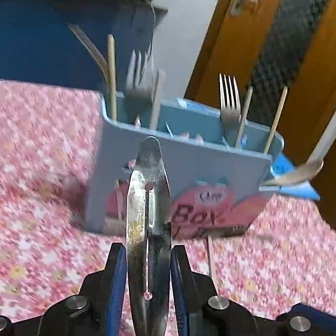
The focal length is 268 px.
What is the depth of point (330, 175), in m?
1.204
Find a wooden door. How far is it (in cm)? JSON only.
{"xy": [295, 25], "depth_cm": 108.4}
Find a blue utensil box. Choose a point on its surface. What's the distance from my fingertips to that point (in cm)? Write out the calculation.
Where the fingertips would meet: at (151, 254), depth ≈ 13.1 cm
Blue utensil box: at (217, 173), depth ≈ 21.4 cm
Forward = object depth − fingertip depth = 21.4 − 13.1 = 8.3 cm
Right of the fingertips ≈ 5.4 cm
Down from the fingertips ≈ -4.4 cm
Total distance = √(forward² + right² + down²) = √(8.3² + 5.4² + (-4.4)²) = 10.8 cm
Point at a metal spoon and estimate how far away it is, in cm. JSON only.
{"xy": [148, 225], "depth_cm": 12.0}
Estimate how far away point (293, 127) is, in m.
1.404
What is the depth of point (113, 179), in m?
0.207
